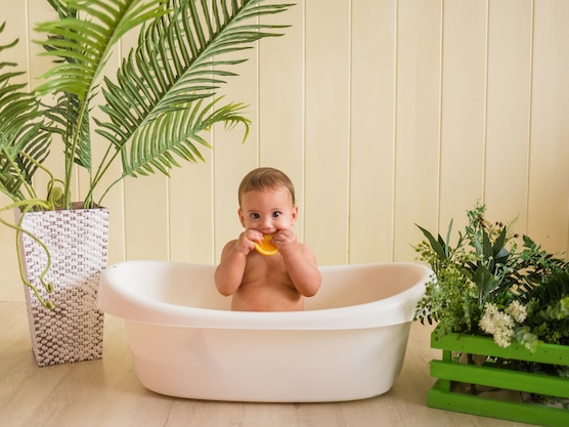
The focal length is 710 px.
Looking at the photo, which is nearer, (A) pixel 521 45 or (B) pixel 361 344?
(B) pixel 361 344

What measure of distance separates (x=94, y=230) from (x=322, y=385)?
0.73m

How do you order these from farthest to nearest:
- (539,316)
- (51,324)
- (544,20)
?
1. (544,20)
2. (51,324)
3. (539,316)

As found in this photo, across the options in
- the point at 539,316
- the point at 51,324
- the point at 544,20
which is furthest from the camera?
the point at 544,20

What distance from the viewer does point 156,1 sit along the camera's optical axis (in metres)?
1.33

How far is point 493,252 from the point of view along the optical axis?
1654 millimetres

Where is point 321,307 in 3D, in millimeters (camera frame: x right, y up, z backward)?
(107, -270, -2045)

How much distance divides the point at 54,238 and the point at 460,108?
1.39 m

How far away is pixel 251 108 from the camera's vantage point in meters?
2.42

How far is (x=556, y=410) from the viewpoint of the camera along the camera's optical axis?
1.48 metres

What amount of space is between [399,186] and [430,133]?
207mm

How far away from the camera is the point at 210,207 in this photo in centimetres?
246

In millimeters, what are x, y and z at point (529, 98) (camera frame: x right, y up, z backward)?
(822, 384, -2405)

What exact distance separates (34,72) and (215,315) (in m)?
1.36

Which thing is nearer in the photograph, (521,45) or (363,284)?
(363,284)

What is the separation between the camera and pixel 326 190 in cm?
246

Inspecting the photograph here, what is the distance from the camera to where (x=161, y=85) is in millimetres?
1816

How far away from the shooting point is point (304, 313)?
1.49m

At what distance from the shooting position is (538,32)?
2.38 m

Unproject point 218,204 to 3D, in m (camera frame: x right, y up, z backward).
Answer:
(-0.23, 0.03, -2.46)

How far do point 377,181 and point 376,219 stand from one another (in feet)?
0.43

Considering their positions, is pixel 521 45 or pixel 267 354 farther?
pixel 521 45

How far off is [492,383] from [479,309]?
6.2 inches
